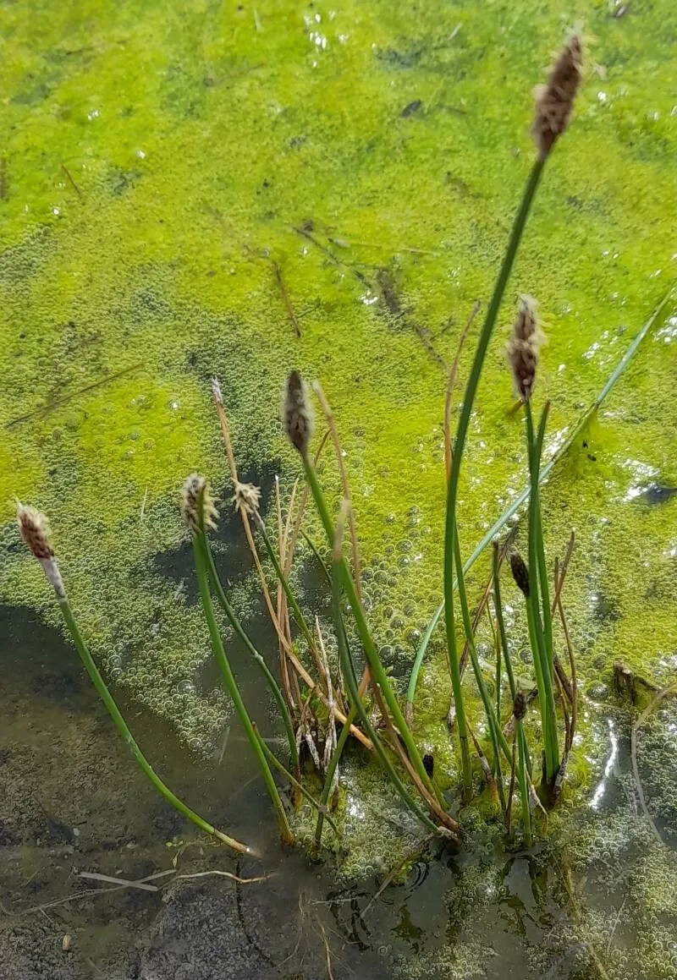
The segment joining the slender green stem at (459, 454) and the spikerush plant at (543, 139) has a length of 13 cm.
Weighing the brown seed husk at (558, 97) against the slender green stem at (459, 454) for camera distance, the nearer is the brown seed husk.
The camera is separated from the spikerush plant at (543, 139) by 35 cm.
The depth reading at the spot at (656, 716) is 63 cm.
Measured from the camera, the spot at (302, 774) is 63 cm away.
